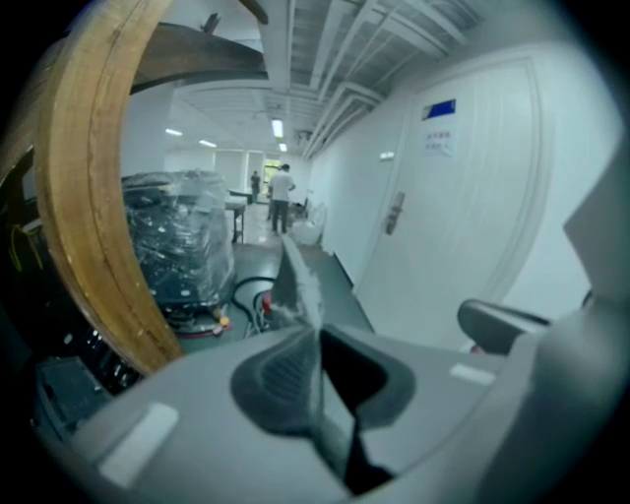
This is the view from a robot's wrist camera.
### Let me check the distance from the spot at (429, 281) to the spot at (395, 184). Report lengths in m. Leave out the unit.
0.80

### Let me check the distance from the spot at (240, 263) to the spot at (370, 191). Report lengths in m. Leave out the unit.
1.77

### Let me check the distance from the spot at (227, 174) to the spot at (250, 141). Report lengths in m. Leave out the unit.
1.43

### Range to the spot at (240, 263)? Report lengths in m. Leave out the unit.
1.78

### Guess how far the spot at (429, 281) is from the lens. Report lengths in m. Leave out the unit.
0.73

